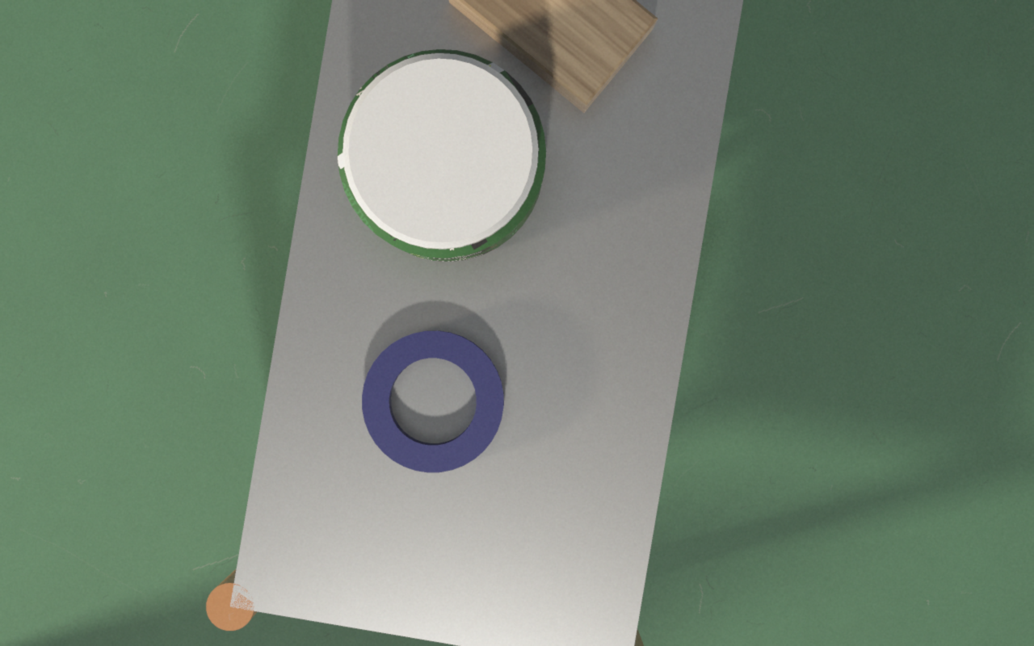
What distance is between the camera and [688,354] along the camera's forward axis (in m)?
1.589

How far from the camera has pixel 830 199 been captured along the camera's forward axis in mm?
1589

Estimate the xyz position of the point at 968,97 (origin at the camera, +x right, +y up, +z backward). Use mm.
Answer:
(229, 114, -1589)

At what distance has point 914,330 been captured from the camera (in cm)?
158.9

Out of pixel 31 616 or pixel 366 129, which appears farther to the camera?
pixel 31 616

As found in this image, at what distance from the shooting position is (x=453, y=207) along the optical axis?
3.449 ft

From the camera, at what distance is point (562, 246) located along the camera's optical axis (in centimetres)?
116.4

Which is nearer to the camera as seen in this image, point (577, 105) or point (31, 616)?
point (577, 105)

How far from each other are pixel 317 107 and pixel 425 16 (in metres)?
0.052

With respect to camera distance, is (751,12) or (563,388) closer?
(563,388)

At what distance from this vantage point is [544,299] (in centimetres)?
116.4

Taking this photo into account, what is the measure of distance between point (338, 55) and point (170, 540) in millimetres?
488

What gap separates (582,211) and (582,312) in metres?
0.038

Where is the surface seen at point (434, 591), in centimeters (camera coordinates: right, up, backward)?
(-3.1, -10.0, -116.4)

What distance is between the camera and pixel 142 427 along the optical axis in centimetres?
158.9

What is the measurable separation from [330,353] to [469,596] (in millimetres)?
104

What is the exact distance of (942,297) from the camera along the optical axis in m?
1.589
